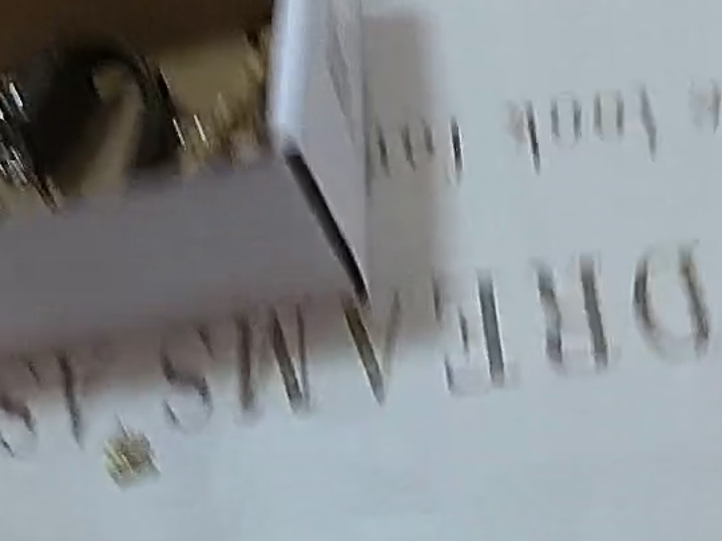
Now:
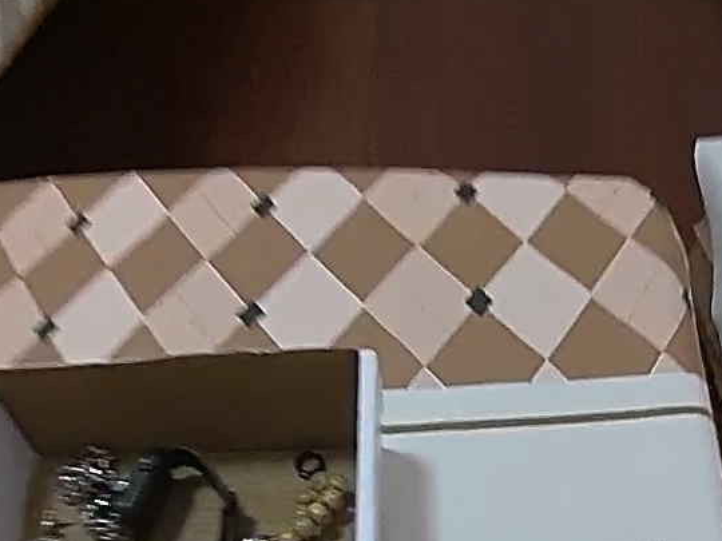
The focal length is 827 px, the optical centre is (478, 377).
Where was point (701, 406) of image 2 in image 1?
out of view
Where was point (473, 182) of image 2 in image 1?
out of view
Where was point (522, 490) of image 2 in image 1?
[555, 29]
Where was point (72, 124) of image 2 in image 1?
out of view
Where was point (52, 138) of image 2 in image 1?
out of view
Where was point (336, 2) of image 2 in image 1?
out of view
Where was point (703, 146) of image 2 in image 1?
out of view
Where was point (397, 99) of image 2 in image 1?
out of view
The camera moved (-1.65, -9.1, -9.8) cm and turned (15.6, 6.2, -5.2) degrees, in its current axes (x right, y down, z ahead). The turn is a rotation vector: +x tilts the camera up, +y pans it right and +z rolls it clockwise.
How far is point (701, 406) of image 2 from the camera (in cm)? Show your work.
In image 1: out of view, so can't triangulate
Depth by eye ≈ 40.3 cm
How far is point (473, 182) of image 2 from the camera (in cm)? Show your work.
In image 1: out of view, so can't triangulate
Depth by eye ≈ 49.1 cm
